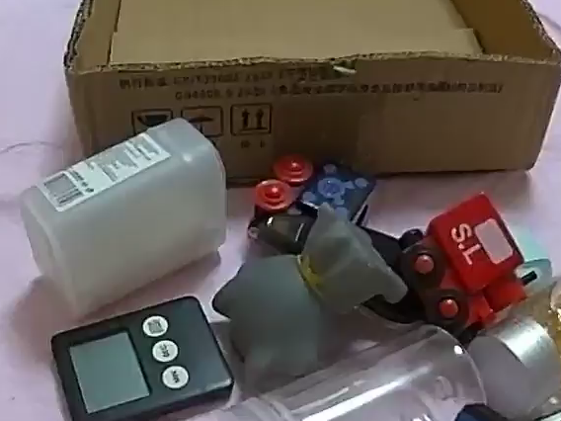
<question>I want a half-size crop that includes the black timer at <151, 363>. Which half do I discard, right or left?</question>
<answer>right</answer>
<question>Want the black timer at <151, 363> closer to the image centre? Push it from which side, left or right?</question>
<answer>left</answer>
